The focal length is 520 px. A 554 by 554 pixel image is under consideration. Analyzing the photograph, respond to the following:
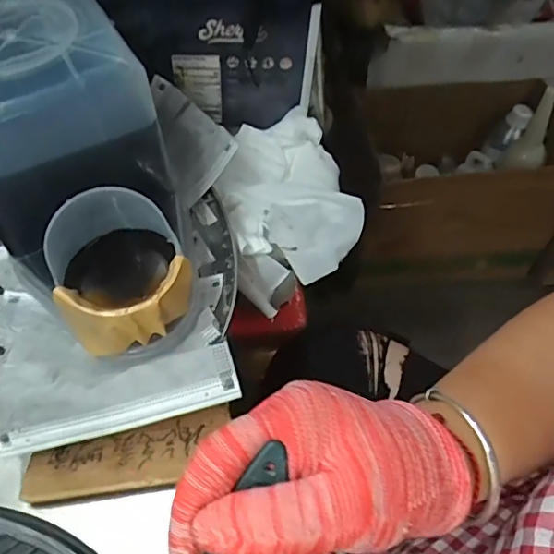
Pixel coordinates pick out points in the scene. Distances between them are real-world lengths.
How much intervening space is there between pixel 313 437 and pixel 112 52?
274 mm

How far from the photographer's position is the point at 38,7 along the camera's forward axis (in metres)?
0.357

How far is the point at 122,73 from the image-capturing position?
0.326 meters

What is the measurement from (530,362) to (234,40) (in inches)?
14.67

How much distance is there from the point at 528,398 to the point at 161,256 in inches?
10.32

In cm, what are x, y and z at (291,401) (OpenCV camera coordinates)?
(0.6, 4.9, 20.6)

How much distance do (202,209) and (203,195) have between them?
1.5 cm

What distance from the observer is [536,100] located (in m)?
1.339

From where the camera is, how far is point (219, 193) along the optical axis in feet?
1.585

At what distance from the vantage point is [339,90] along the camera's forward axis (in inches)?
49.58

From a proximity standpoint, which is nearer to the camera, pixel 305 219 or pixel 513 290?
pixel 305 219

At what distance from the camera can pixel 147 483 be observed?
36.9 cm

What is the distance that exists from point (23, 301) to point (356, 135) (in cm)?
71.1

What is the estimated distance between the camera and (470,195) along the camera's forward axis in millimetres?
1032

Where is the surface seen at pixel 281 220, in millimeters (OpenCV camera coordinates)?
(4, -52, 468)

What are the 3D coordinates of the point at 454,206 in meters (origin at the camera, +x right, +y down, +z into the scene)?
(0.367, -0.146, 1.065)

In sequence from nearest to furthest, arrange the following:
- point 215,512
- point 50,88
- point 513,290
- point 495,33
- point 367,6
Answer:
1. point 215,512
2. point 50,88
3. point 367,6
4. point 495,33
5. point 513,290

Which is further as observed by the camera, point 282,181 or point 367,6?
point 367,6

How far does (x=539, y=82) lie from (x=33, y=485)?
136.9cm

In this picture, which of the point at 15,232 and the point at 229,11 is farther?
the point at 229,11

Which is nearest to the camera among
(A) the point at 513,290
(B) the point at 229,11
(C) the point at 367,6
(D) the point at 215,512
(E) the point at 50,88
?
(D) the point at 215,512

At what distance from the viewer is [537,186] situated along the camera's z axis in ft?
3.333

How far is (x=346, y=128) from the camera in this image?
968 millimetres
